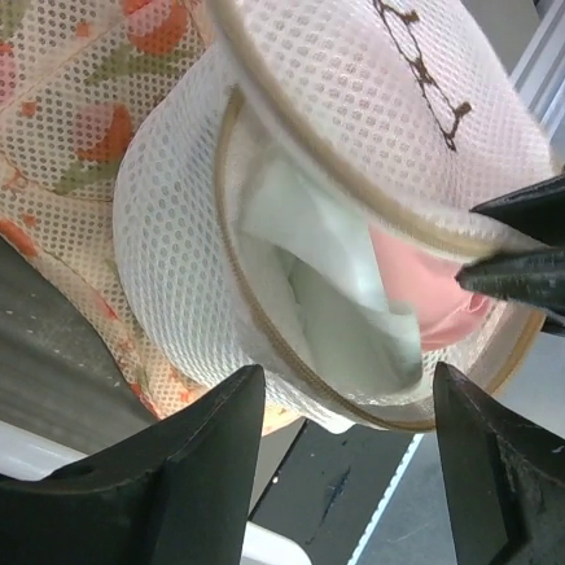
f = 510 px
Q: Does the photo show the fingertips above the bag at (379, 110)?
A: No.
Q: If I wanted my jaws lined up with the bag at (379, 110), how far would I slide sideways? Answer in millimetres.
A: Maybe 8 millimeters to the right.
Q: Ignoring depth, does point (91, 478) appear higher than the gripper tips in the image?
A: No.
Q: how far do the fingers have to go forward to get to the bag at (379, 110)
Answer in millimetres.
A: Approx. 50 millimeters.
